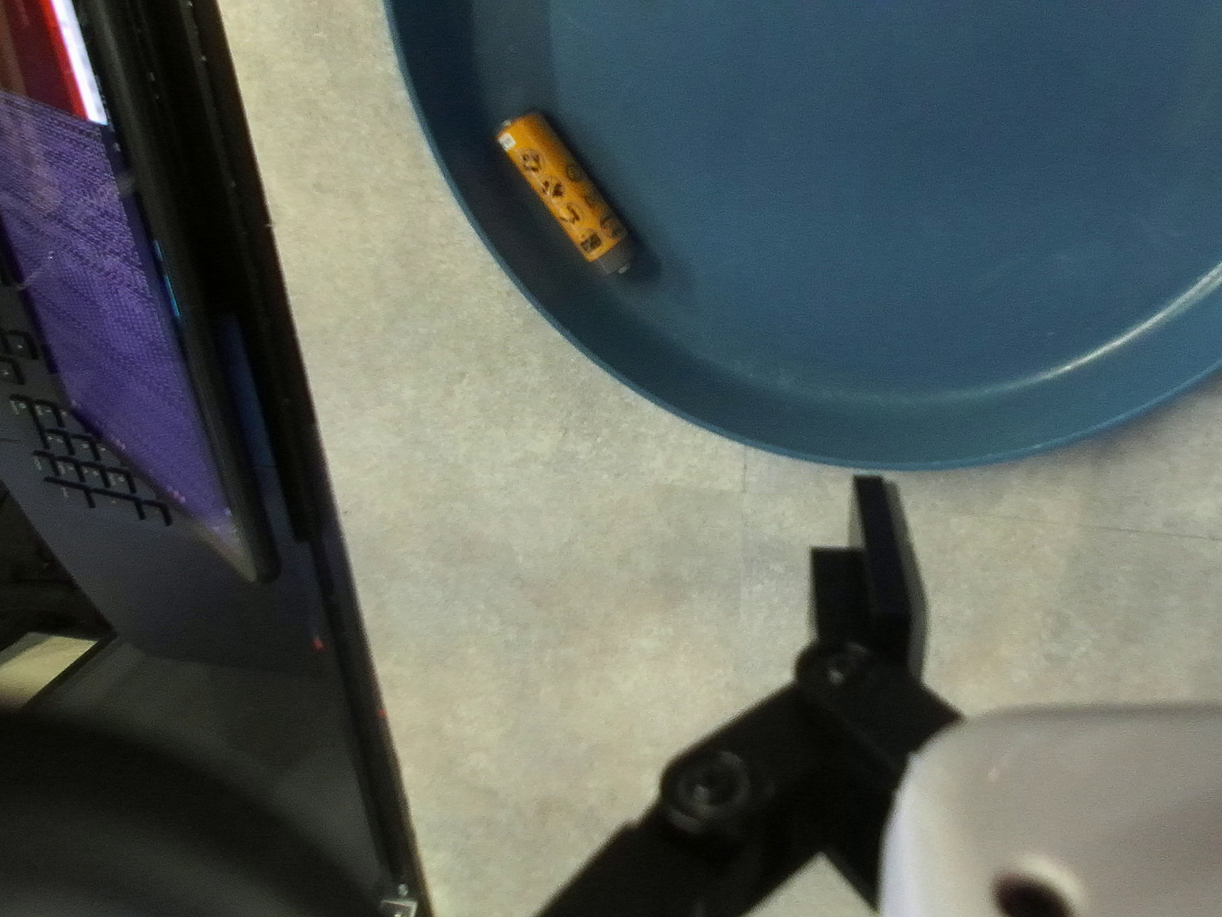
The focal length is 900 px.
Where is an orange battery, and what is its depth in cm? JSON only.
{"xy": [536, 151], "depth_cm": 24.2}
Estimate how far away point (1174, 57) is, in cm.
21.9
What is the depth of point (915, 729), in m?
0.094
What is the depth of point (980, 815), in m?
0.069
